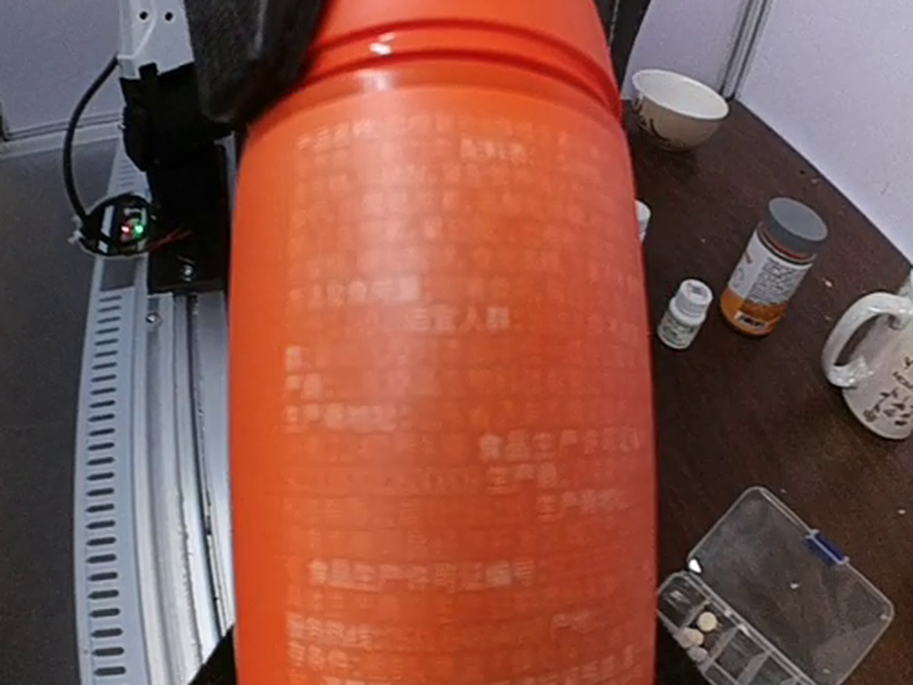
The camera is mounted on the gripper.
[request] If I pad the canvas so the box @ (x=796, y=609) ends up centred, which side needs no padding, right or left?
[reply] left
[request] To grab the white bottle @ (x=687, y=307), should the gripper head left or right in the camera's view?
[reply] right
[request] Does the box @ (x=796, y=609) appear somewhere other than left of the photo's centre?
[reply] yes
